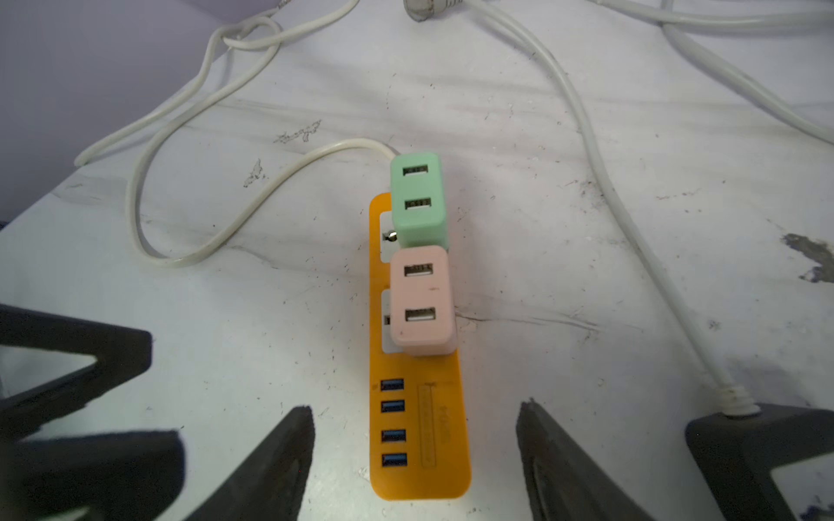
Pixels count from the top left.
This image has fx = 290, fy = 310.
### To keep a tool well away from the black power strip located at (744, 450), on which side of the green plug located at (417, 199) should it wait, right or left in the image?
left

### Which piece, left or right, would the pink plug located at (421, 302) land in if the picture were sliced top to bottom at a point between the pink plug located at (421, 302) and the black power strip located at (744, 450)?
left

